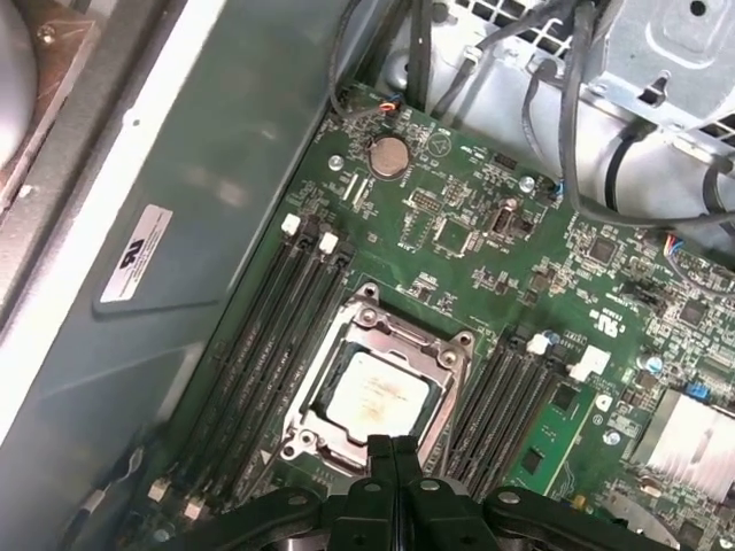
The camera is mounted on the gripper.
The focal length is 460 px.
At what distance from the camera does the cpu cover at (446, 363) appear?
a: 0.231 meters
b: 0.398 meters
-> a
For this image, determine the depth of the point at (208, 427).
a: 0.501 meters
b: 0.114 meters
c: 0.239 meters
d: 0.054 meters
-> c
what is distance of the round coin battery at (389, 156) to the camera
a: 0.934 meters
b: 0.467 meters
c: 0.234 meters
d: 0.117 meters
-> c
the depth at the point at (124, 183)?
a: 0.160 meters
b: 0.051 meters
c: 0.091 meters
-> c
